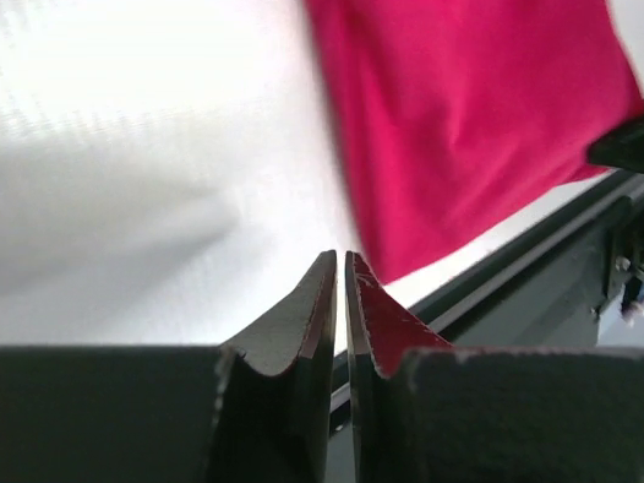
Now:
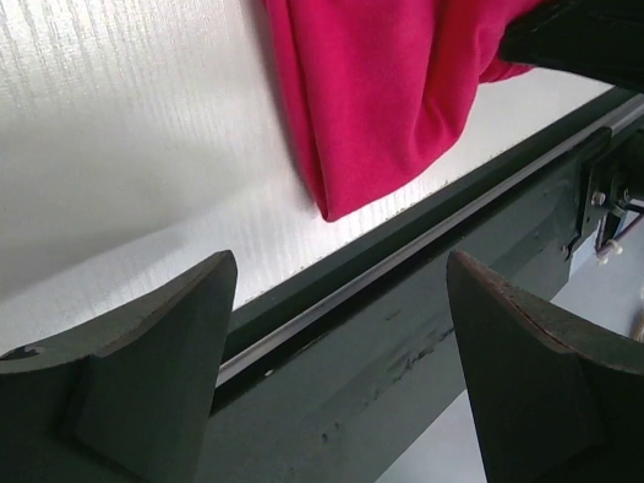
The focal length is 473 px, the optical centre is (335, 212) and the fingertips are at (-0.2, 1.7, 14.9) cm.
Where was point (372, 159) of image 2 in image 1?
[420, 233]
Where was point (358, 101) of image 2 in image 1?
[410, 185]
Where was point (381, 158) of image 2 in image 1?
[428, 233]
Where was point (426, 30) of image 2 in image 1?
[469, 132]
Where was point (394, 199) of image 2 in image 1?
[440, 267]
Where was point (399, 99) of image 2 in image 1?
[445, 186]
